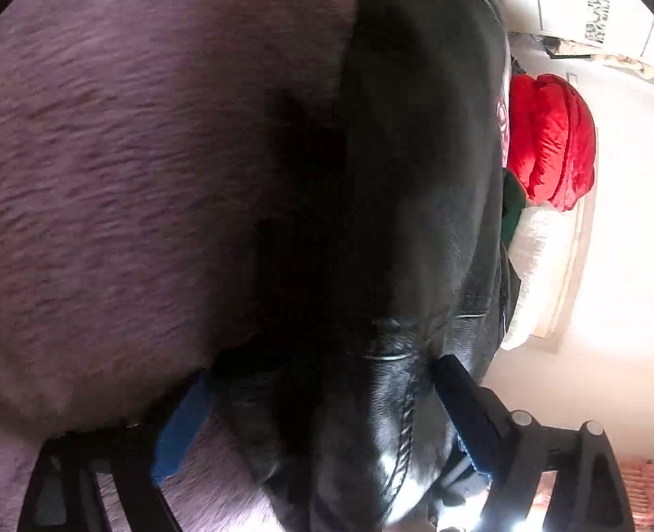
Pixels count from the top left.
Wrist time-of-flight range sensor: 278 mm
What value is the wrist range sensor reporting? 278 mm
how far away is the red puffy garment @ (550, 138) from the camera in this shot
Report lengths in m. Around 0.680 metres.
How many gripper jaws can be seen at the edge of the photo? Two
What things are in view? Fuzzy purplish blanket, shiny black leather item, puffy red item, white fabric item, dark green fabric, black gripper jaws
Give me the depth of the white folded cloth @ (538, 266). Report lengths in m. Roughly 0.383 metres.
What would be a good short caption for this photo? Gripper beside black leather on a fuzzy blanket
